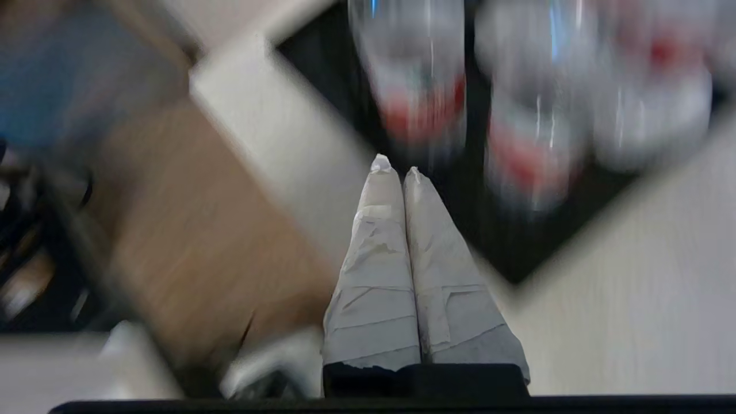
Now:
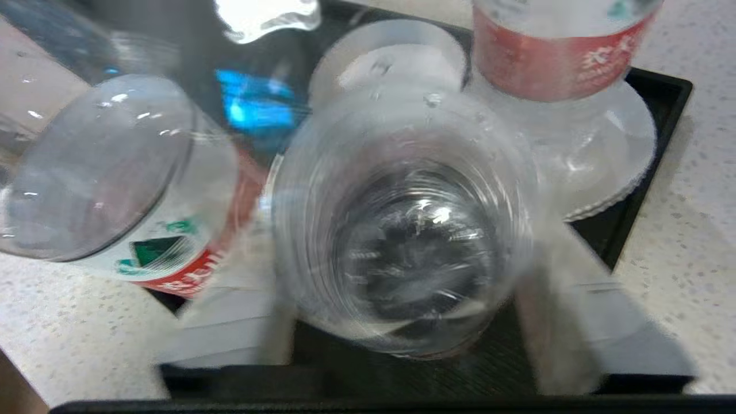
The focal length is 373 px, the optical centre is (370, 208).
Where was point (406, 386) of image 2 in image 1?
[495, 227]
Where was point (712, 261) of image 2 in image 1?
[715, 207]
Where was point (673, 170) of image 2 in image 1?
[715, 149]
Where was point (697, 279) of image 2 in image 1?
[700, 215]
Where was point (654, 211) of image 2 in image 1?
[691, 171]
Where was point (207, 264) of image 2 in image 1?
[434, 110]
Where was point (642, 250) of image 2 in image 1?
[672, 191]
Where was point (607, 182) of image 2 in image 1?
[666, 143]
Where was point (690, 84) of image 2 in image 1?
out of view
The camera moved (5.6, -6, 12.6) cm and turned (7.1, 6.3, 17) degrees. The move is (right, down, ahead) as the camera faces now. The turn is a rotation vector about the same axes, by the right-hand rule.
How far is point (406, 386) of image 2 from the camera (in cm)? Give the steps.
Same point in image 1: (495, 227)
Lens distortion: small
Corrected for the turn = (495, 227) rotated by (-7.1, -6.3, -17) degrees = (459, 241)
Parallax in y = 241 - 386 = -145 px
Pixels from centre = 241 - 208 = 33 px
Depth = (focal length · move down - pixels from centre · move ahead) / parallax = (373 · (-6) - 33 · 12.6) / (-145) = (-2238 - 415.8) / (-145) = -2653.8 / (-145) = 18.3 cm
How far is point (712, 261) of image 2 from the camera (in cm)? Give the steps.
Same point in image 1: (715, 207)
Lens distortion: small
Corrected for the turn = (715, 207) rotated by (-7.1, -6.3, -17) degrees = (637, 165)
Parallax in y = 165 - 261 = -96 px
Pixels from centre = 165 - 208 = -43 px
Depth = (focal length · move down - pixels from centre · move ahead) / parallax = (373 · (-6) - (-43) · 12.6) / (-96) = (-2238 - (-541.8)) / (-96) = -1696.2 / (-96) = 17.7 cm
